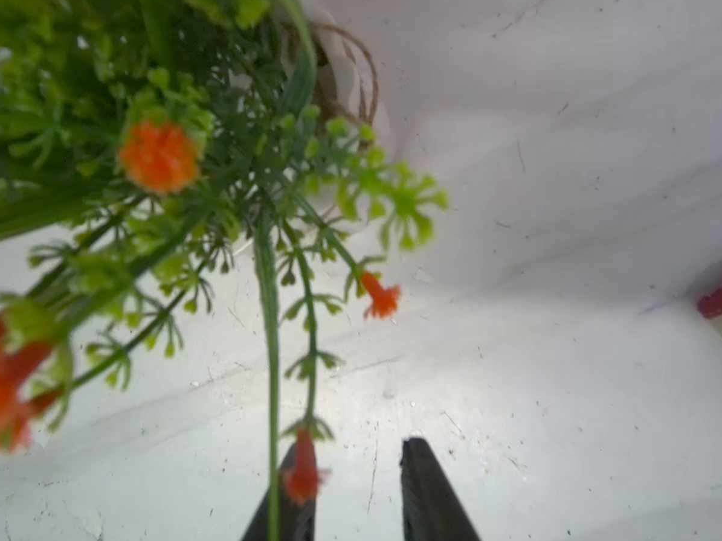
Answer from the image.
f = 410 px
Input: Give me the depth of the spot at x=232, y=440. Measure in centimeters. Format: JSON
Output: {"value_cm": 22.4}
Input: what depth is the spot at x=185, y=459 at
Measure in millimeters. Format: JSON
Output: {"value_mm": 231}
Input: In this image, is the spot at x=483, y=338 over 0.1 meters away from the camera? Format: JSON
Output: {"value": true}
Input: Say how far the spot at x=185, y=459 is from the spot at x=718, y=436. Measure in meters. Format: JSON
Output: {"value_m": 0.255}
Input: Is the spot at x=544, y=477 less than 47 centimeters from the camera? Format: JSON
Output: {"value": true}
